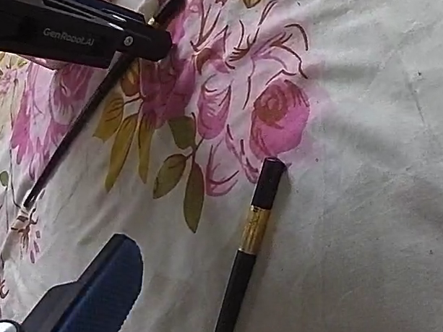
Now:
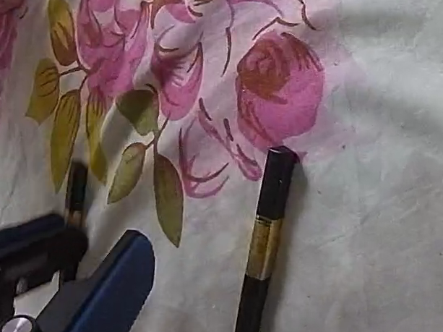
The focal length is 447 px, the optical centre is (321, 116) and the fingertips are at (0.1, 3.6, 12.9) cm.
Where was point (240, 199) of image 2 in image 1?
[243, 197]
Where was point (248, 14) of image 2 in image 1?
[264, 67]
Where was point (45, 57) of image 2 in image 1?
[115, 91]
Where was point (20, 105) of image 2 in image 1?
[90, 128]
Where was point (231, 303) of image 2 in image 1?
[225, 276]
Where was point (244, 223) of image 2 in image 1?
[243, 214]
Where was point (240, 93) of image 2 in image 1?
[253, 121]
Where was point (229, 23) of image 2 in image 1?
[251, 73]
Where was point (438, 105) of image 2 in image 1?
[382, 130]
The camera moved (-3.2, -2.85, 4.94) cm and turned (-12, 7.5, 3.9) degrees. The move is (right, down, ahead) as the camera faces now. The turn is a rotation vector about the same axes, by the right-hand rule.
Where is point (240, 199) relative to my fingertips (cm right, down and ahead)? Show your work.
Match in image 1: (243, 197)
Lens distortion: small
Without the rotation = (243, 197) rotated by (12, -7.5, -3.9) degrees = (185, 111)
Disparity in y = 111 - 199 = -88 px
Pixels from centre = 111 - 116 = -5 px
Depth = (focal length * move down - pixels from centre * move ahead) / disparity = (447 * (-2.85) - (-5) * 4.94) / (-88) = (-1273.95 - (-24.7)) / (-88) = -1249.25 / (-88) = 14.2 cm
Right of the camera = (x - centre x) * depth / focal length = (240 - 321) * 14.2 / 447 = -2.6 cm
Down from the camera = (y - centre y) * depth / focal length = (199 - 116) * 14.2 / 447 = 2.6 cm
From the fingertips = (right, down, depth) - fingertips = (-2.6, 2.6, 14.2) - (0.1, 3.6, 12.9) = (-2.7, -1.0, 1.3) cm
Is that point where the fingertips would close? maybe
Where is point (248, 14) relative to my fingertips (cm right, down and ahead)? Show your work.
Match in image 1: (264, 67)
Lens distortion: small
Without the rotation = (264, 67) rotated by (12, -7.5, -3.9) degrees = (192, -28)
Disparity in x = 192 - 248 = -56 px
Pixels from centre = 192 - 321 = -129 px
Depth = (focal length * move right - pixels from centre * move ahead) / disparity = (447 * (-3.2) - (-129) * 4.94) / (-56) = (-1430.4 - (-637.26)) / (-56) = -793.14 / (-56) = 14.2 cm
Right of the camera = (x - centre x) * depth / focal length = (248 - 321) * 14.2 / 447 = -2.3 cm
Down from the camera = (y - centre y) * depth / focal length = (14 - 116) * 14.2 / 447 = -3.2 cm
From the fingertips = (right, down, depth) - fingertips = (-2.3, -3.2, 14.2) - (0.1, 3.6, 12.9) = (-2.4, -6.8, 1.3) cm
Is that point where the fingertips would close? no
